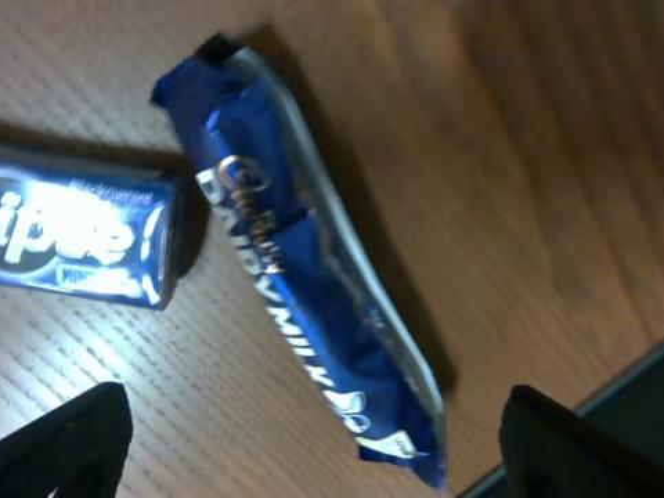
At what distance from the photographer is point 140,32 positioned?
122 millimetres

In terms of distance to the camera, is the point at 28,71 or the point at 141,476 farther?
the point at 141,476

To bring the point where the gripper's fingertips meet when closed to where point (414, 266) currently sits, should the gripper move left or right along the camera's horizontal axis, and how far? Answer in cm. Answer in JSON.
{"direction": "right", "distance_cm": 3.3}

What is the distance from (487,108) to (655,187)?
6.7cm

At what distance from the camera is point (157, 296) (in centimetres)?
12.3

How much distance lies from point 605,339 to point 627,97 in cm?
8.7

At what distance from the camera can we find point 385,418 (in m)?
0.138

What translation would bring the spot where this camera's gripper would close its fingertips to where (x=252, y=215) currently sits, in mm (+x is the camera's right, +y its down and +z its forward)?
(-15, -42, 18)

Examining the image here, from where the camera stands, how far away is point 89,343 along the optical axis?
0.149 metres

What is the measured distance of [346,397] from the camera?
0.134 meters

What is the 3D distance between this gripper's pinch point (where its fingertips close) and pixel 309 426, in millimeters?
83

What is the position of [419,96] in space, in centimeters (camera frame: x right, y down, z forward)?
(2.6, -4.6, 13.7)

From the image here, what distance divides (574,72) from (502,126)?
1.03 inches

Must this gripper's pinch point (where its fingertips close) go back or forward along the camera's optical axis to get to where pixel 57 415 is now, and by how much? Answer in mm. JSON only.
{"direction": "back", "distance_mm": 21}

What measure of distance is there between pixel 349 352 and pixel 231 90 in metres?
0.077

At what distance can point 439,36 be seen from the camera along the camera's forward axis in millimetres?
132

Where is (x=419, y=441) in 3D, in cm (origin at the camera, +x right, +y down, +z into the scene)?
(2.8, 6.1, 14.3)

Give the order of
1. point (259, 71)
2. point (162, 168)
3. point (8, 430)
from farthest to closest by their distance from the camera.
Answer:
point (8, 430), point (162, 168), point (259, 71)

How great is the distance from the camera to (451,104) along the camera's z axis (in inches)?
5.45

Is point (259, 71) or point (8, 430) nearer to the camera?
point (259, 71)

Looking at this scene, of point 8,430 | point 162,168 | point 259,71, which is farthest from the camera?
point 8,430

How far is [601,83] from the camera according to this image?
0.142m

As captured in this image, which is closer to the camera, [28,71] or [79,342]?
[28,71]

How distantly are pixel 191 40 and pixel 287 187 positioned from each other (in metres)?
0.051

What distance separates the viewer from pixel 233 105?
0.107 metres

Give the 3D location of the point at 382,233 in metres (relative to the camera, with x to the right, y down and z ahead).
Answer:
(0.016, -0.005, 0.149)

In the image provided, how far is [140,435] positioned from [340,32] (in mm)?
155
